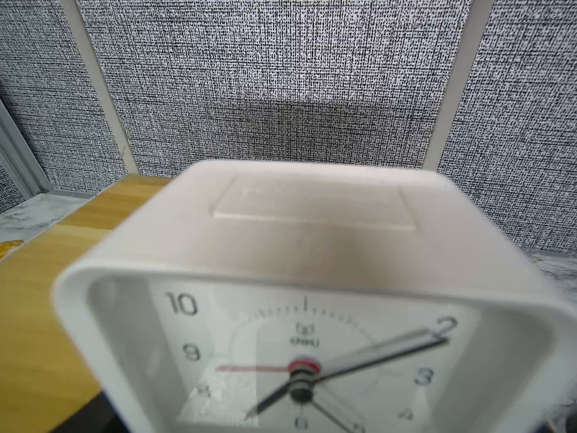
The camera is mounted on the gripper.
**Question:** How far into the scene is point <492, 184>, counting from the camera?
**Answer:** approximately 38.3 cm

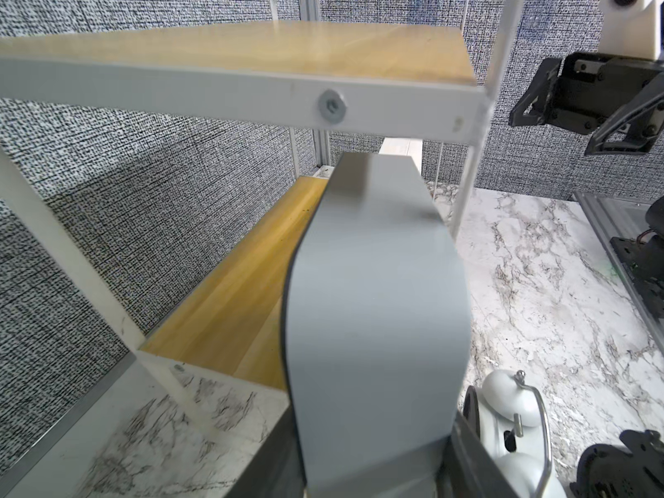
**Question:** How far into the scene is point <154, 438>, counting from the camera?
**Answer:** approximately 32.6 cm

